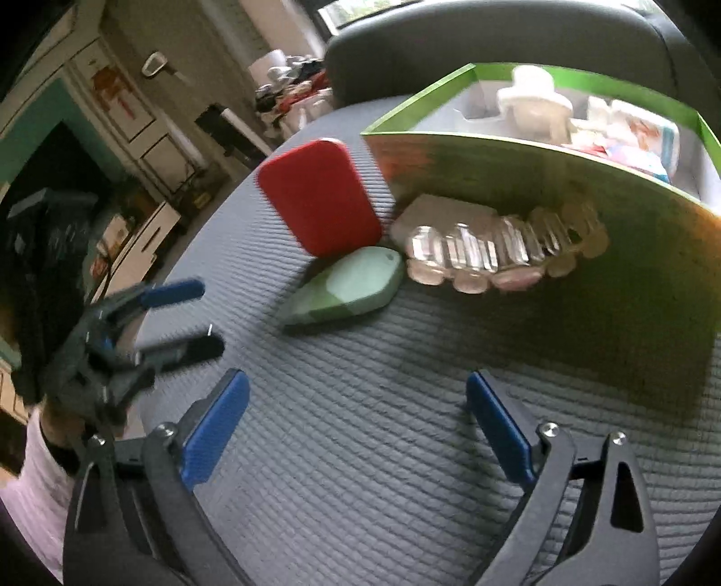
The red case at pixel (322, 193) is at a depth of 17.4 centimeters.
Point (489, 146) is at a depth of 11.9 centimeters.
Point (540, 400) is at a depth of 10.0 centimeters.
The green box at pixel (540, 189) is at a depth of 11.6 centimeters.
Point (174, 327) is at a depth of 27.1 centimeters.
